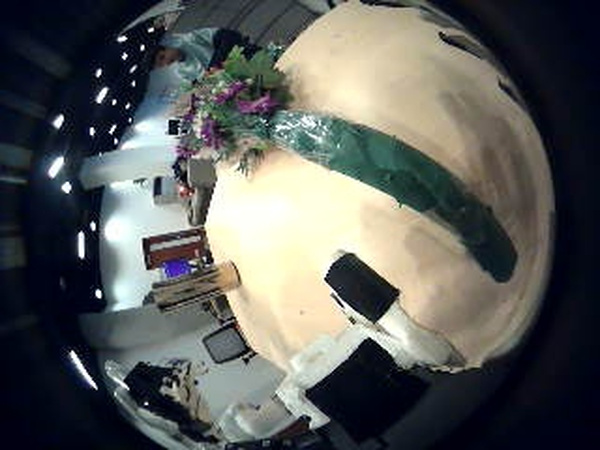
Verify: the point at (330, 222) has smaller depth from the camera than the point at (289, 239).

Yes

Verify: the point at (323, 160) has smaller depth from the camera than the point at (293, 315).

Yes

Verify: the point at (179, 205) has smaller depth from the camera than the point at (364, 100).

No

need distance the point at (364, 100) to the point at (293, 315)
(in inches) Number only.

14.8

